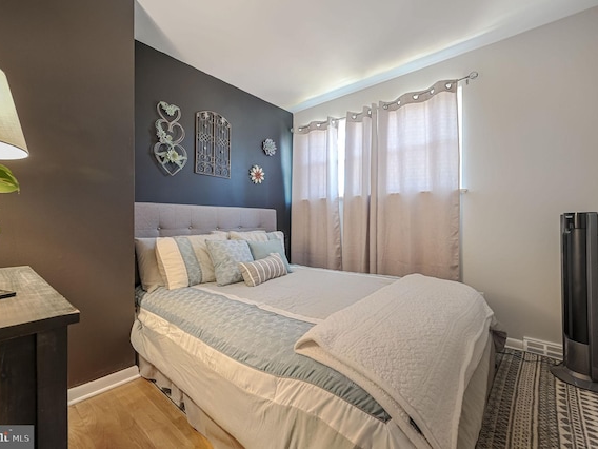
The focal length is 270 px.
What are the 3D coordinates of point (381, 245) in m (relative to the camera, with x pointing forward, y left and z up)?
(2.92, -0.89, -0.22)

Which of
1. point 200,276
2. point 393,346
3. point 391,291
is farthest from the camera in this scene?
point 200,276

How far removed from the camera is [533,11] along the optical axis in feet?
6.82

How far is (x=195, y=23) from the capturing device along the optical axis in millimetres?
2183

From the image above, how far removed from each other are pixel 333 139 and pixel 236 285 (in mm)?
2230

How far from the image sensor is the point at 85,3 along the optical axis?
171 cm

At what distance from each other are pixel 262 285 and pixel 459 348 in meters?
1.30

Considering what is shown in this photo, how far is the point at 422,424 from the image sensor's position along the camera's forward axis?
2.59 feet

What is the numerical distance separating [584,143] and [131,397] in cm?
362

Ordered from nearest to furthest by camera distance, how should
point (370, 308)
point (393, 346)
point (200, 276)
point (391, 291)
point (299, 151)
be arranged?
1. point (393, 346)
2. point (370, 308)
3. point (391, 291)
4. point (200, 276)
5. point (299, 151)

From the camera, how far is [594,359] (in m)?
1.74

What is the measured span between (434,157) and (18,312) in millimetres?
2927

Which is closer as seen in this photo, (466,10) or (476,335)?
(476,335)

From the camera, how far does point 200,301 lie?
1638 mm

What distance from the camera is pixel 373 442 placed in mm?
768

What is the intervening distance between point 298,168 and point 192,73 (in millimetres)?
1640

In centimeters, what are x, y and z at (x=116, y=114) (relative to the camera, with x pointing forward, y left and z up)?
(182, 124, 74)

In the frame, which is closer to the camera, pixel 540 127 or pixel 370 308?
pixel 370 308

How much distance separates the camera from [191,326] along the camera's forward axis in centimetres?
145

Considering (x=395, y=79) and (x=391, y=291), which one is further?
(x=395, y=79)

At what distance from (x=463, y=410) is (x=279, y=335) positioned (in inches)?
30.9

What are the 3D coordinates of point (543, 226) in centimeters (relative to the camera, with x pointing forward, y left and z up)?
(219, -197, -1)

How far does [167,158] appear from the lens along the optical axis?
254 cm
